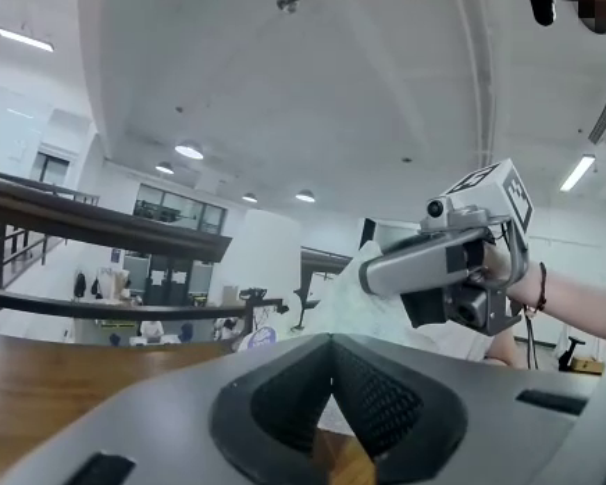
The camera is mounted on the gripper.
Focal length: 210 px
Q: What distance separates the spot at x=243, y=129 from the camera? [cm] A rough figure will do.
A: 375 centimetres
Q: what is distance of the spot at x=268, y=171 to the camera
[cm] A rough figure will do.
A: 515 centimetres
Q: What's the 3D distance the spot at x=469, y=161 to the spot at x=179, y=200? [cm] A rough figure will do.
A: 739 centimetres
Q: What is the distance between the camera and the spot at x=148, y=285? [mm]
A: 5198 millimetres
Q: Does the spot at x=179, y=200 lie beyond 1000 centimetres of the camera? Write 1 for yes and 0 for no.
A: 0
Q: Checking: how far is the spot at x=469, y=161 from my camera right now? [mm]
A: 2953 millimetres
